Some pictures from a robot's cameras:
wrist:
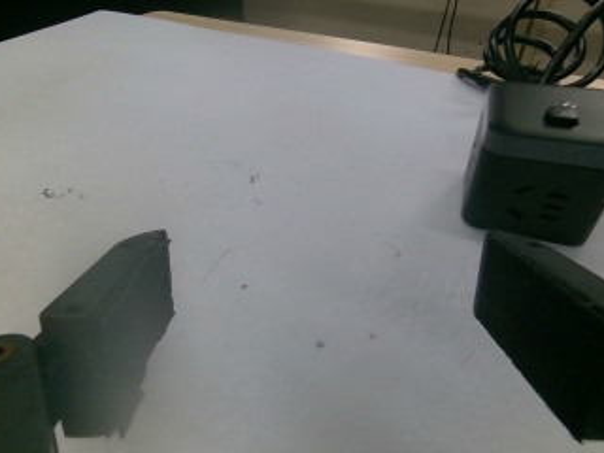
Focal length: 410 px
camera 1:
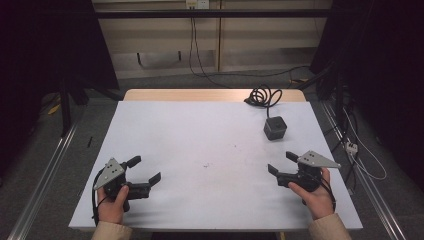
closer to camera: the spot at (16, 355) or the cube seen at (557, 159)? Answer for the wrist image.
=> The spot at (16, 355).
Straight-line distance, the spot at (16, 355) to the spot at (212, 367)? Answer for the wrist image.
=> Straight line: 4.3 inches.
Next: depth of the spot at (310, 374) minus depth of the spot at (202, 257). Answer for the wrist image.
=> About -1.9 inches.
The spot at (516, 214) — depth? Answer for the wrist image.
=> About 8.0 inches from the camera.
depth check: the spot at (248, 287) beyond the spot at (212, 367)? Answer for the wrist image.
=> yes
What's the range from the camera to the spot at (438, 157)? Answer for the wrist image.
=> Roughly 10.6 inches from the viewpoint.
